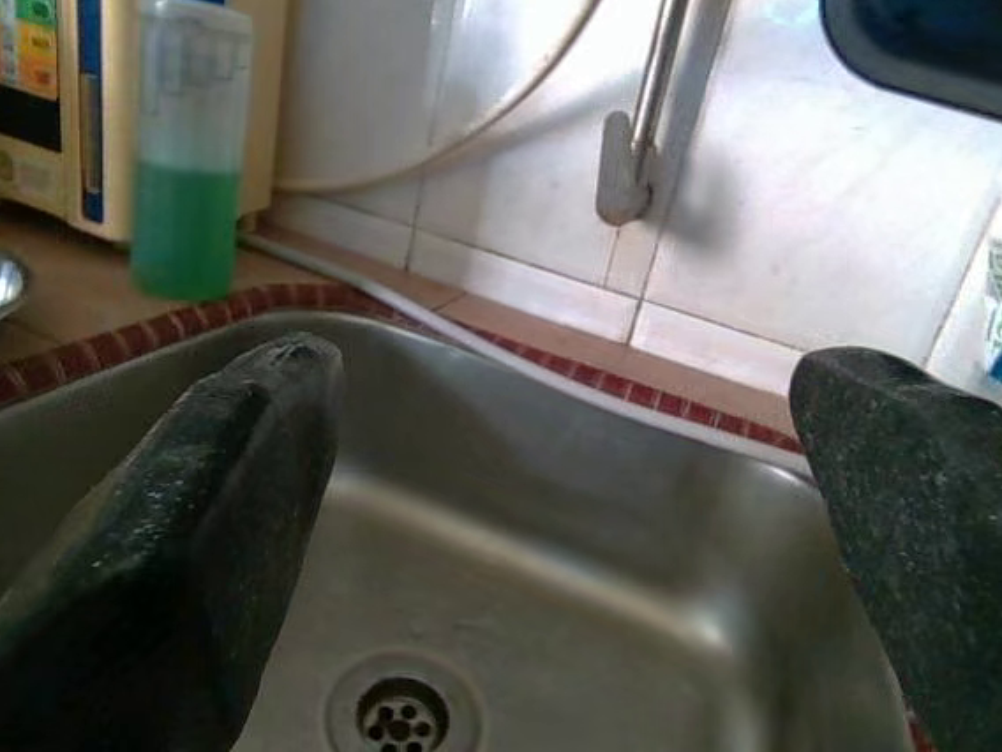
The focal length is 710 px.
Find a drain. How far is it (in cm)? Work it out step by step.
Pixel: (399, 699)
Edge pixels: (329, 702), (475, 702)
Size in pixels = 475 - 329 = 146 px
Real size ≈ 7.9 cm
Distance = focal length · real size / size in pixels = 710 · 7.9 / 146 = 38.4 cm
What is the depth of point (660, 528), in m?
0.443
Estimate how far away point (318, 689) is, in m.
0.381
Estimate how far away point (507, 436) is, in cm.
46.7
